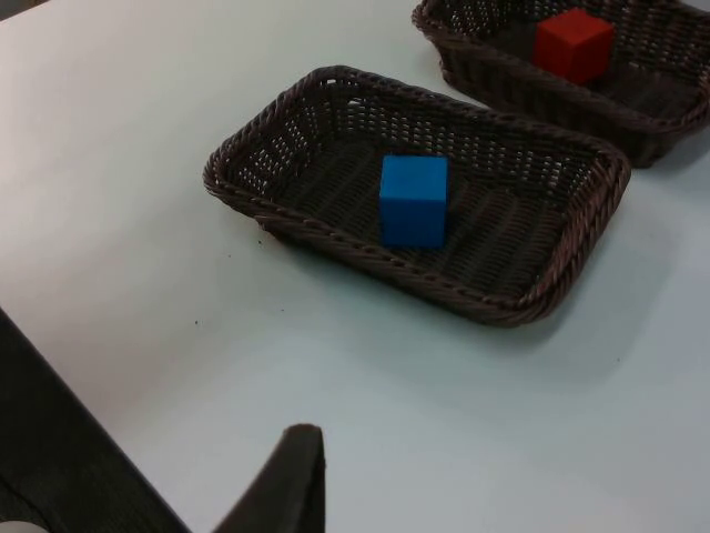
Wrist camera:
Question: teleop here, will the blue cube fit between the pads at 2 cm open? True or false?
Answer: false

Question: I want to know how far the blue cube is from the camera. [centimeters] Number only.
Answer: 49

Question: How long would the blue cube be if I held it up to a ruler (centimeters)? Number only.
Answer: 7

